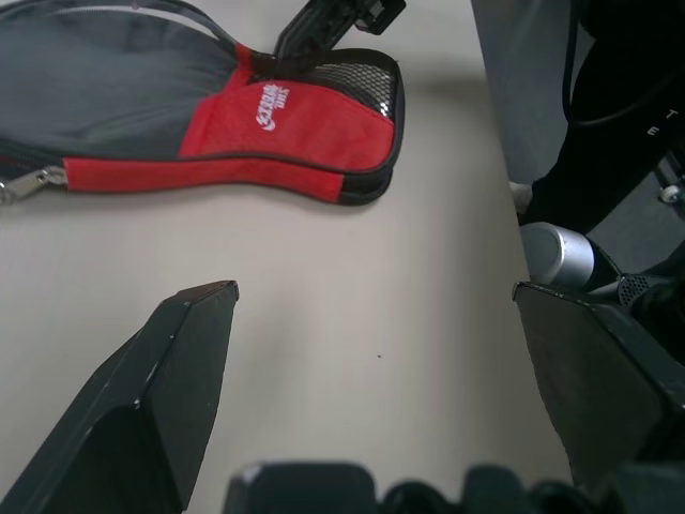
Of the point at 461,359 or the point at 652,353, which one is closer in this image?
the point at 652,353

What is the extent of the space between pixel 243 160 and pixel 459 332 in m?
0.145

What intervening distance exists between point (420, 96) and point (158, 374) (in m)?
0.313

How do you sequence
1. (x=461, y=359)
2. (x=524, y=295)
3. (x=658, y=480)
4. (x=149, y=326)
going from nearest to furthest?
(x=658, y=480) → (x=149, y=326) → (x=524, y=295) → (x=461, y=359)

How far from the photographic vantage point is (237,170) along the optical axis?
0.752 feet

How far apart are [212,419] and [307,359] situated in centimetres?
10.8

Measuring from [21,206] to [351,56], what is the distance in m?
0.213

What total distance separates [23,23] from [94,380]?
1.011ft

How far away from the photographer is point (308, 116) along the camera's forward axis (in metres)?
0.248

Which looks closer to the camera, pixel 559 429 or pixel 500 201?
pixel 559 429

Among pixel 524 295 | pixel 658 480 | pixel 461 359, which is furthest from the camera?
pixel 461 359

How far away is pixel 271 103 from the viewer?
25.1 centimetres

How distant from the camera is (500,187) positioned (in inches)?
10.92

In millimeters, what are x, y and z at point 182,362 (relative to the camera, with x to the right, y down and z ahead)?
(-26, 17, 69)

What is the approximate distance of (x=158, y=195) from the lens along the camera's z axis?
0.750ft

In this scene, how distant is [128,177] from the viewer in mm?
215

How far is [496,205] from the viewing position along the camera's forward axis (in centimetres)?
26.7

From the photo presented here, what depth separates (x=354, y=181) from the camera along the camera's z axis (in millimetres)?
229

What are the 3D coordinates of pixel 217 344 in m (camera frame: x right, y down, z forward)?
(-0.026, 0.018, 0.089)

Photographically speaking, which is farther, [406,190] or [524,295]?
[406,190]

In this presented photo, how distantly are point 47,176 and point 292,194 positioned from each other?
0.413 ft

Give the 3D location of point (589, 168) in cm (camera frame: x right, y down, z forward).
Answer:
(53.3, -19.5, 87.2)

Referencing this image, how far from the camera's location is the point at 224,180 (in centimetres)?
23.3
